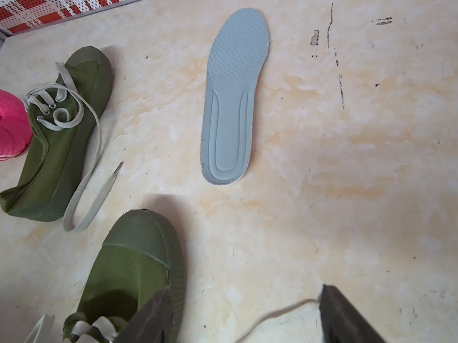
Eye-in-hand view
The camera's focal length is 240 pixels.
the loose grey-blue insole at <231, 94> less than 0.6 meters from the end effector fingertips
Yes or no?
yes
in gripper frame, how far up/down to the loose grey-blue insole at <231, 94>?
0.037 meters up
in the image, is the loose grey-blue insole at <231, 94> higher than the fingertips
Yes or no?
yes
